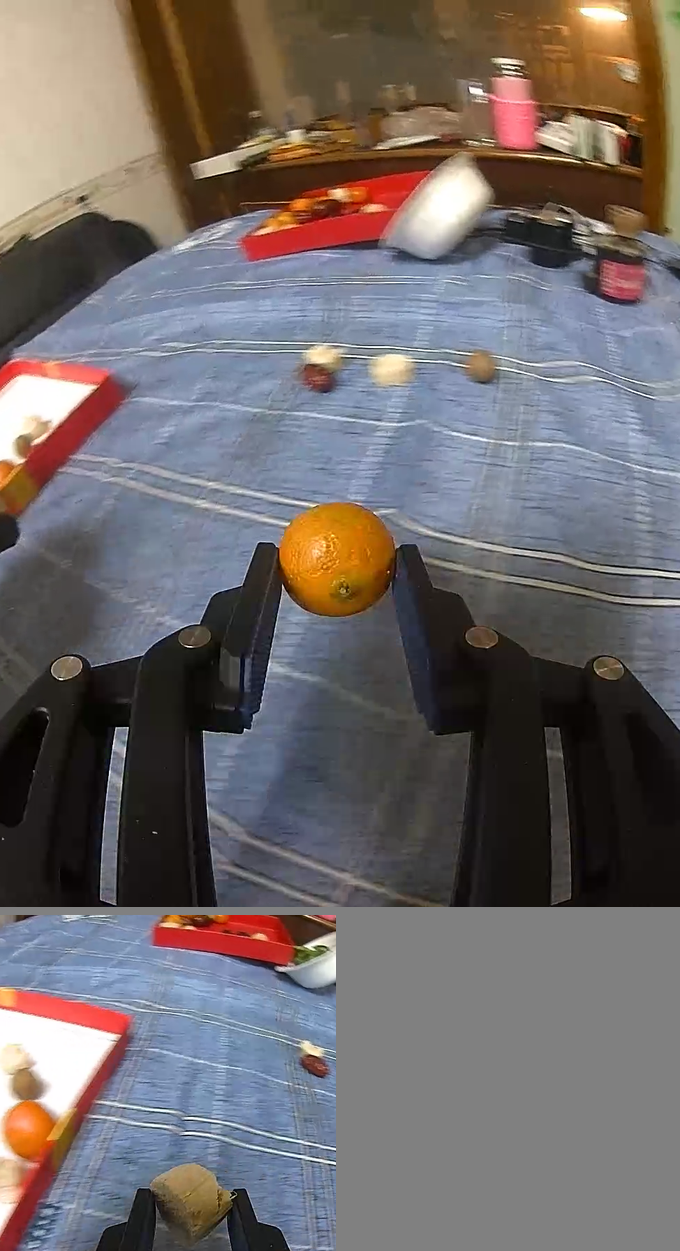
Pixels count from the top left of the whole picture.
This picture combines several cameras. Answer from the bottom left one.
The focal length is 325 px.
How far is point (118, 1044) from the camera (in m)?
0.238
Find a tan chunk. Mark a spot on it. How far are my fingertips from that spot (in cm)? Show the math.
Where the fingertips would meet: pixel (183, 1201), depth ~ 13.1 cm
Tan chunk: pixel (191, 1207), depth ~ 10.5 cm
Ahead = object depth - fingertip depth = 10.5 - 13.1 = -2.6 cm
Right of the fingertips ~ 0.3 cm
Down from the fingertips ~ -0.5 cm
Distance = sqrt(ahead**2 + right**2 + down**2) = sqrt((-2.6)**2 + 0.3**2 + (-0.5)**2) = 2.7 cm
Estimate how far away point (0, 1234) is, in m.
0.120
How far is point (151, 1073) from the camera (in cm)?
25.2
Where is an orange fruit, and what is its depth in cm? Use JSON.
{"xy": [27, 1129], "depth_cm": 15.9}
